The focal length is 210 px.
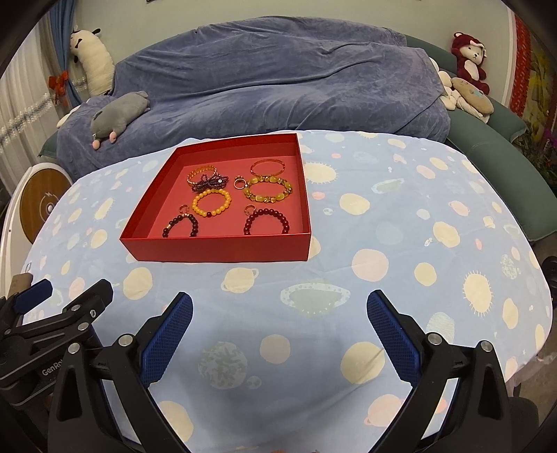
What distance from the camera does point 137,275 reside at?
24.8 centimetres

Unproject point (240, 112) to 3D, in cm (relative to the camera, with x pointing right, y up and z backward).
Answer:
(-16.6, 51.6, -80.0)

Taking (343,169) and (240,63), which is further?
(240,63)

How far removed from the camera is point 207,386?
16.4cm

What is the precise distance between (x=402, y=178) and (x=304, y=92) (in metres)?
0.787

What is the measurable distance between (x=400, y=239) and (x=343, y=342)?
159 millimetres

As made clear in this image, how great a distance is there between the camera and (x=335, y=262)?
0.814 feet

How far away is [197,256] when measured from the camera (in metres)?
0.246

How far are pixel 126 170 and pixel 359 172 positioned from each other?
55.9cm

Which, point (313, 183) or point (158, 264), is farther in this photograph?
point (313, 183)

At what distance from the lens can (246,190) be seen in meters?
0.332

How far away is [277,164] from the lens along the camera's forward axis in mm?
383

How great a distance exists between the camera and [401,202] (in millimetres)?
305

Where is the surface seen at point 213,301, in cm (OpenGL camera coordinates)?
(-7.3, -7.4, -22.5)

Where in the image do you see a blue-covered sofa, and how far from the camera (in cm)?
(278,76), 98.5 cm

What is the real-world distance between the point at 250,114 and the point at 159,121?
0.458 metres

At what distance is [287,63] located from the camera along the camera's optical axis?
949 mm

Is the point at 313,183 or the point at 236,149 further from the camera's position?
the point at 236,149
